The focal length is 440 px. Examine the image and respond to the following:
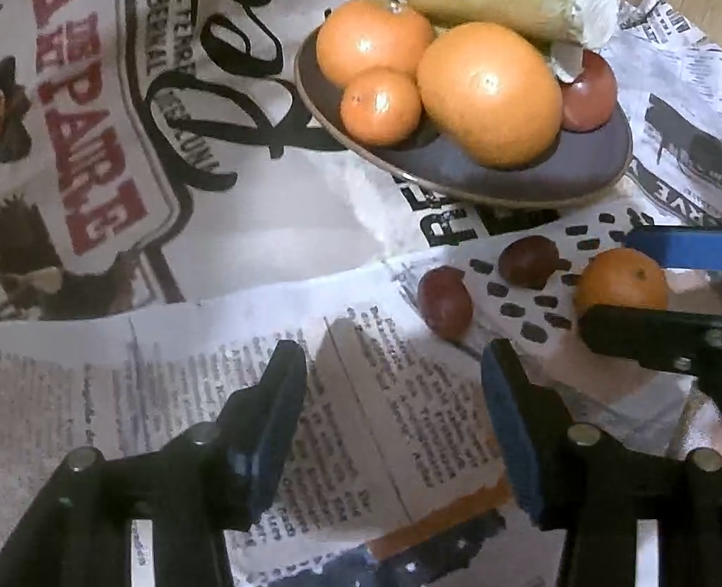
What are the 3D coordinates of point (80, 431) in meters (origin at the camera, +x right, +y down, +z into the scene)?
(-0.091, 0.047, 0.115)

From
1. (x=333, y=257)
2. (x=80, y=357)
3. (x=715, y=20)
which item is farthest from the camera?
(x=715, y=20)

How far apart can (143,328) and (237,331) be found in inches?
1.40

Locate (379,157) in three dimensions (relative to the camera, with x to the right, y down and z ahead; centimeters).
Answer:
(0.7, -5.5, 16.9)

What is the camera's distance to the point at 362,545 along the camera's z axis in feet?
0.360

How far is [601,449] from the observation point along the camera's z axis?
7.0 cm

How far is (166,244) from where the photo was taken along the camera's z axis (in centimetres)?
16.2

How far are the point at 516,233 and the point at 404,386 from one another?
0.090 meters

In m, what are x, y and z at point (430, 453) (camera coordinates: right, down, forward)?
(0.021, 0.050, 0.128)

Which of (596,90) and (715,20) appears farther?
(715,20)

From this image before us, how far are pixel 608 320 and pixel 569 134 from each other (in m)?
0.140

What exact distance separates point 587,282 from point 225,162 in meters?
0.163

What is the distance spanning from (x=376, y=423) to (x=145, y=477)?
0.076 metres

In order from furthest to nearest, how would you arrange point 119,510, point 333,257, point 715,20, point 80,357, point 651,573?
point 715,20 > point 333,257 > point 80,357 > point 651,573 > point 119,510

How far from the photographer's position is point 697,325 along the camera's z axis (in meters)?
0.097

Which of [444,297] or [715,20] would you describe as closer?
[444,297]

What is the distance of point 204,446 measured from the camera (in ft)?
0.256

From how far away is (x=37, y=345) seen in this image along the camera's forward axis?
5.02 inches

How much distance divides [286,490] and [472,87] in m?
0.152

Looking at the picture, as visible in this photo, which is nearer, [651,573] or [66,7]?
[651,573]

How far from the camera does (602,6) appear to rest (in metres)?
0.125

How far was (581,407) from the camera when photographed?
0.139 meters

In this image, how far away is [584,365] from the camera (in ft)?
0.483
